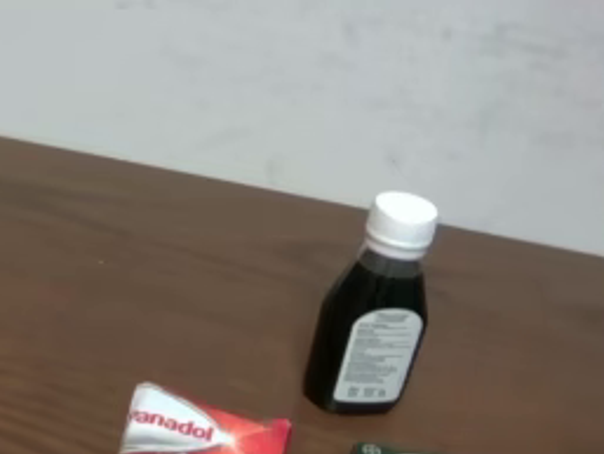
3D distance between pixel <316, 12> and pixel <527, 346> = 0.270 metres
3D distance between pixel <602, 422> and pixel <156, 238> = 0.290 metres
3D distance between pixel <349, 408> and pixel <344, 337> = 0.044 metres
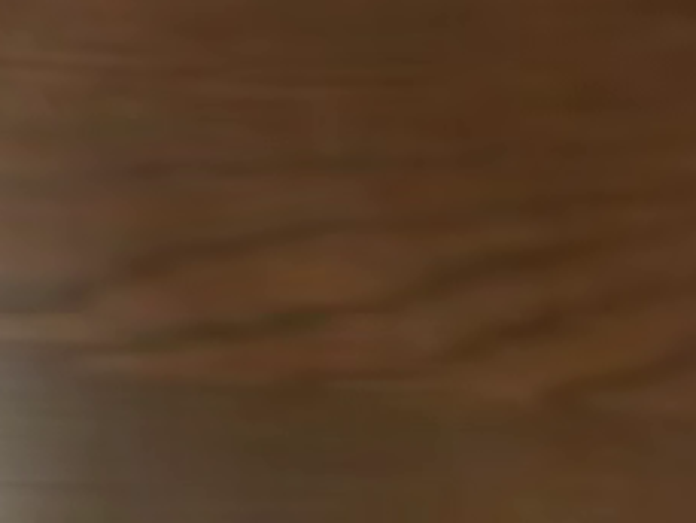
3D distance between pixel <484, 117> and pixel <621, 247> = 0.058 metres
3D distance between pixel <126, 275> and pixel <417, 369> = 0.092 metres
3D distance between pixel <627, 263> and pixel <299, 65> = 0.116 metres
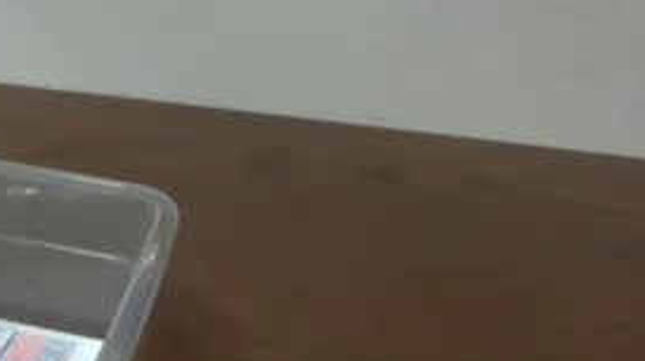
3D distance between pixel <353, 5> and pixel <209, 100> = 0.132 metres
3D distance between pixel <502, 128> and pixel <336, 281> = 0.268 metres
3D distance between pixel <376, 86> and pixel <490, 279> = 0.210 metres
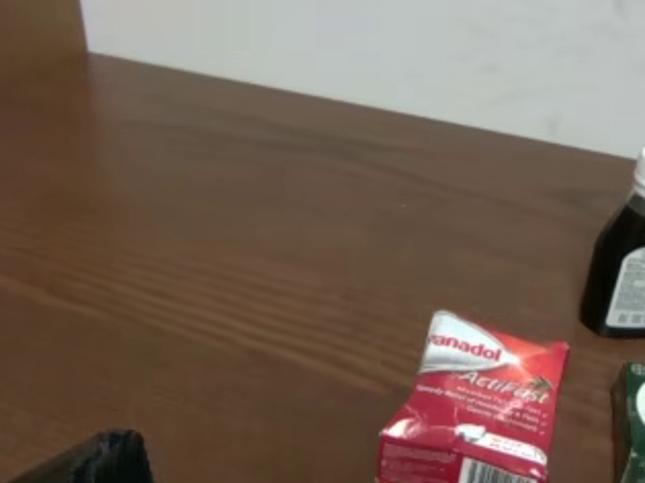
3D distance between pixel <365, 350> and pixel <318, 303> = 0.049 metres
3D distance between pixel <424, 158> and pixel <54, 312> = 0.302 metres
3D distance between pixel <254, 338> and pixel <367, 273> = 0.087 metres
